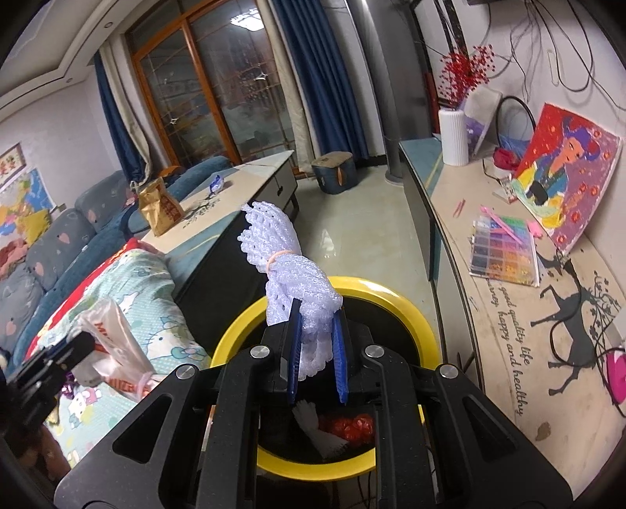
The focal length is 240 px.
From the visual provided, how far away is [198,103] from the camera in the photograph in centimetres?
200.2

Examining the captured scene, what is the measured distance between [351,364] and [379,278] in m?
0.978

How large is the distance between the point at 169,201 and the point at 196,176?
0.925 meters

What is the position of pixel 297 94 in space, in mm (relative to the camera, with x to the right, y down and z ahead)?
(-123, -1206, 1608)

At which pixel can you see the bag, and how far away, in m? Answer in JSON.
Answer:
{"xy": [117, 344], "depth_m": 0.123}

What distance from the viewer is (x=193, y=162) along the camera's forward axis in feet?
8.213

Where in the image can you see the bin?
(391,289)

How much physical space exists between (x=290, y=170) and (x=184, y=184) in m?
0.919

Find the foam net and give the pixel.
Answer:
[289,274]

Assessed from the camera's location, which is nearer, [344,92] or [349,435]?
[349,435]

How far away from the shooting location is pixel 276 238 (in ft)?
0.570

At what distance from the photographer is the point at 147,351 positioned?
248 millimetres

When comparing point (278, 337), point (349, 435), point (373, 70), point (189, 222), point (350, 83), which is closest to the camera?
point (278, 337)

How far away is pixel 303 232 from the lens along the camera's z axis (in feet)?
4.823

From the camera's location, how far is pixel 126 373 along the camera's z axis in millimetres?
113

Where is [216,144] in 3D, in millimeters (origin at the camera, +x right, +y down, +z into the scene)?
(-1055, -1150, 2318)

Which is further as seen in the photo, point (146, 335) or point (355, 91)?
point (355, 91)

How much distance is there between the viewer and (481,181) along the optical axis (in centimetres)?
57.8

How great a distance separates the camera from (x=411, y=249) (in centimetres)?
108.4

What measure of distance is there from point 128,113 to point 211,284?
265.6cm
